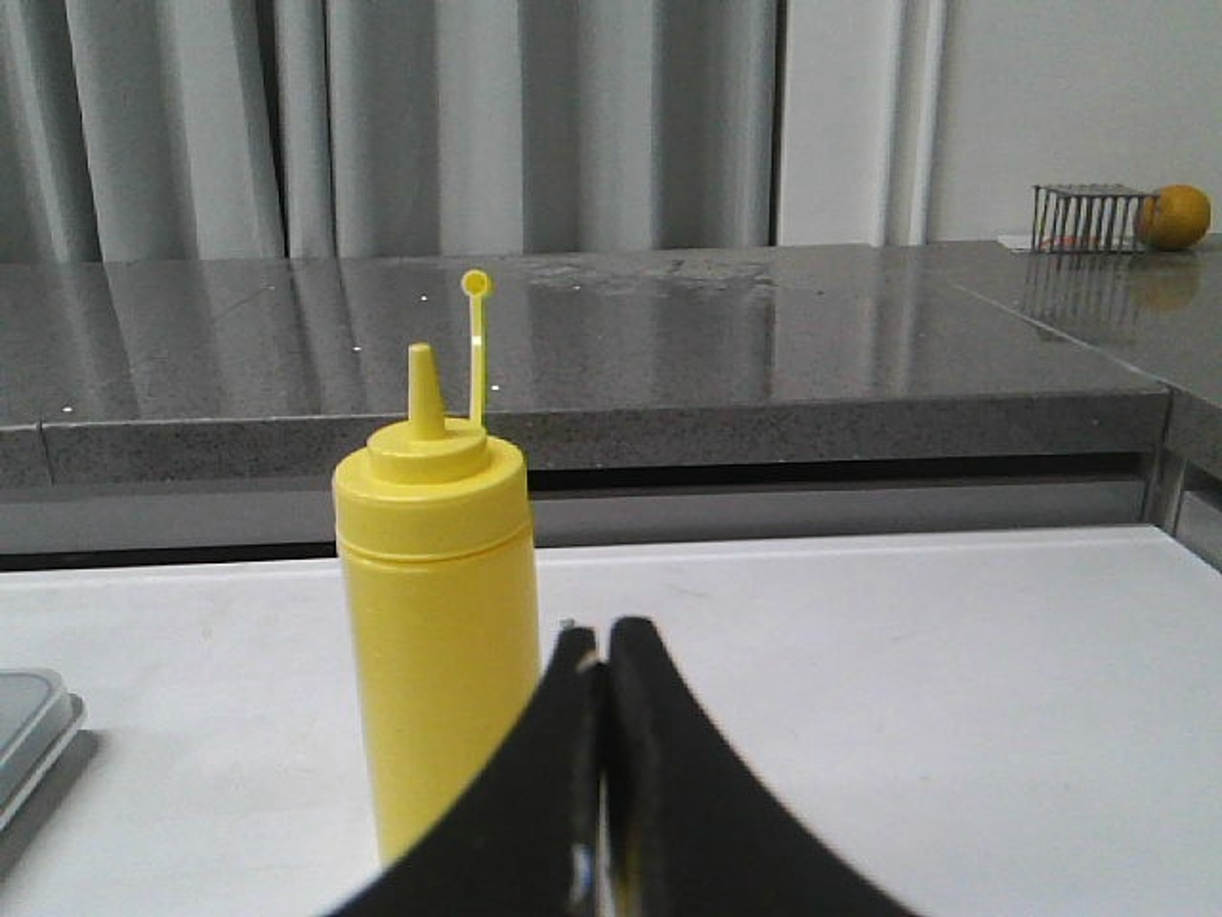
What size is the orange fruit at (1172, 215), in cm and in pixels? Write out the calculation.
Actual span ≈ 6.8 cm
Opposite edges: (1172, 186), (1172, 249)
Apparent span = 249 - 186 = 63 px
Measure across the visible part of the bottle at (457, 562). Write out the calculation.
Actual span ≈ 5.9 cm
Opposite edges: (346, 578), (531, 553)
Apparent span = √((531 - 346)² + (578 - 553)²) = 187 px
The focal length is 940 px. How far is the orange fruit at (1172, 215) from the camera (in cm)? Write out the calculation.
Distance from the camera = focal length × actual span / apparent span = 940 × 6.8 / 63 = 101.5 cm
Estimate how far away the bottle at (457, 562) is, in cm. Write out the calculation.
Distance from the camera = focal length × actual span / apparent span = 940 × 5.9 / 187 = 29.7 cm
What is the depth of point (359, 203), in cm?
113.1
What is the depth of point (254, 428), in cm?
56.9
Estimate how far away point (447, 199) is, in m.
1.185
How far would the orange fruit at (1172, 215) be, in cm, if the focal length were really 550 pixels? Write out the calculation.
Distance from the camera = focal length × actual span / apparent span = 550 × 6.8 / 63 = 59.4 cm
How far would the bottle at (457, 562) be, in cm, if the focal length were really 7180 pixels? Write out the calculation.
Distance from the camera = focal length × actual span / apparent span = 7180 × 5.9 / 187 = 226.5 cm
